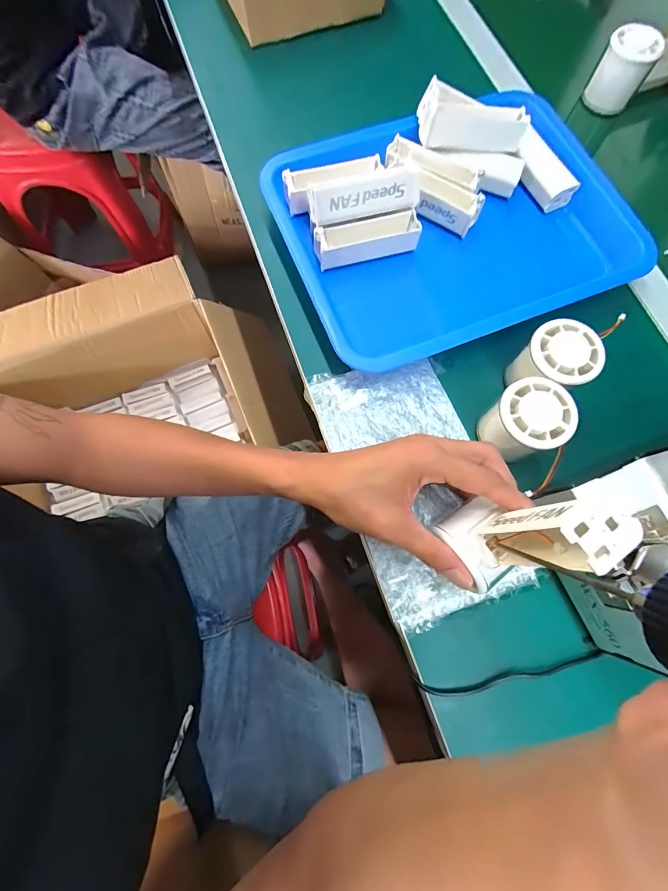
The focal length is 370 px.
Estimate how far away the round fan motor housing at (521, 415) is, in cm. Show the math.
Opposite edges: (564, 387), (503, 458)
True size ≈ 7.8 cm
Size in pixels = √((564 − 503)² + (458 − 387)²) = 94 px
Distance = focal length × true size ÷ size in pixels = 370 × 7.8 ÷ 94 = 30.7 cm
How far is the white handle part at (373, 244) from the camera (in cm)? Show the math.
Opposite edges: (314, 250), (421, 230)
True size ≈ 10.6 cm
Size in pixels = √((421 − 314)² + (250 − 230)²) = 109 px
Distance = focal length × true size ÷ size in pixels = 370 × 10.6 ÷ 109 = 36.0 cm
